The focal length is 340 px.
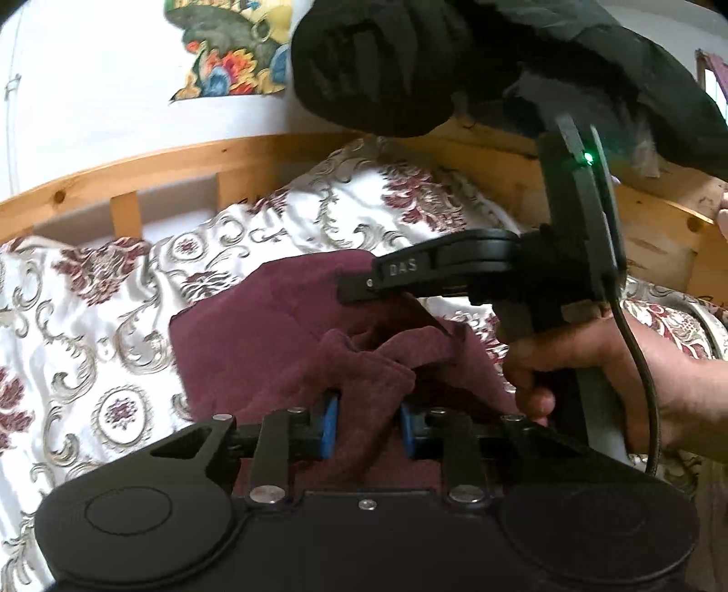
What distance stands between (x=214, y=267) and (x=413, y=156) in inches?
15.18

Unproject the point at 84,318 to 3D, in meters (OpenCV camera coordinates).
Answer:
(-0.355, 0.006, 0.315)

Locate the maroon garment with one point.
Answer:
(255,346)

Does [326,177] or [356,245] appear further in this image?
[326,177]

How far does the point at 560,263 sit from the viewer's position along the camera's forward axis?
0.128 metres

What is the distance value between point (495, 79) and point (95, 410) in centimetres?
63.8

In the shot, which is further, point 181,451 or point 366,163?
point 366,163

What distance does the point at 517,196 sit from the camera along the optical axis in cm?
52.8

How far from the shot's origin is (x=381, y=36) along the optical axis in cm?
30.9

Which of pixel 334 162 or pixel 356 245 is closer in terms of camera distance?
pixel 356 245

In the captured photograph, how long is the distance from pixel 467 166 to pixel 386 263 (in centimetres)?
48.3

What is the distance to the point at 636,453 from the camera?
0.121 meters

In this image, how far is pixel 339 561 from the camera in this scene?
0.043 meters

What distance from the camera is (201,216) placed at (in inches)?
20.56

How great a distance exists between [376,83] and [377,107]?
3.6cm

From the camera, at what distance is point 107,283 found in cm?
36.9

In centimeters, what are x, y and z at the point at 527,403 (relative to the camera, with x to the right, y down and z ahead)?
(8.4, 4.7, 16.2)

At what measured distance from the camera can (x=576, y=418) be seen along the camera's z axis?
5.56 inches
